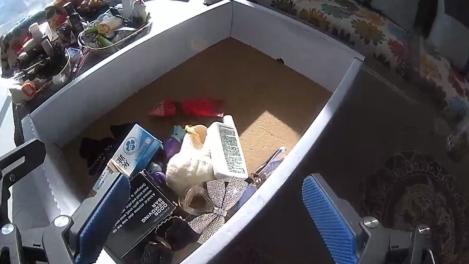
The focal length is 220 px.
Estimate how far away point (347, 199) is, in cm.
26.4
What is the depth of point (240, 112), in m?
0.369
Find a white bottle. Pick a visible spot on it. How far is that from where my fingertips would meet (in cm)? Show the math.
Where the fingertips would meet: at (216, 173), depth ≈ 12.9 cm
White bottle: at (223, 142), depth ≈ 28.9 cm
Forward = object depth − fingertip depth = 28.9 − 12.9 = 16.0 cm
Right of the fingertips ≈ 1.1 cm
Down from the fingertips ≈ 0.3 cm
Straight-line distance = √(forward² + right² + down²) = √(16.0² + 1.1² + 0.3²) = 16.0 cm
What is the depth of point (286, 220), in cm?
25.6
